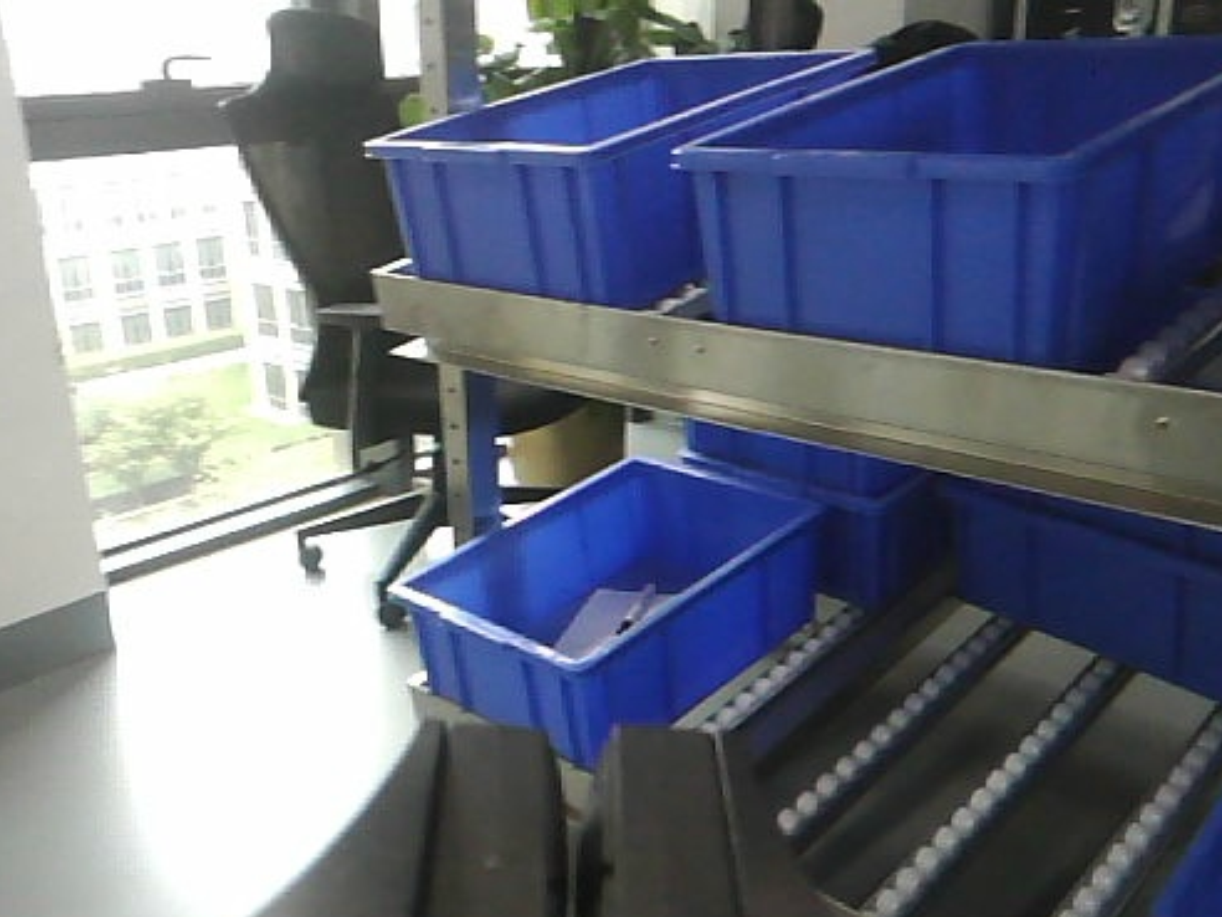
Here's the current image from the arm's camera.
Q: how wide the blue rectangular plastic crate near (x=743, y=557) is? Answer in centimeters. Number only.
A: 53.0
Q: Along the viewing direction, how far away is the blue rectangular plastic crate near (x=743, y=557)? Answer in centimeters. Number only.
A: 143.4
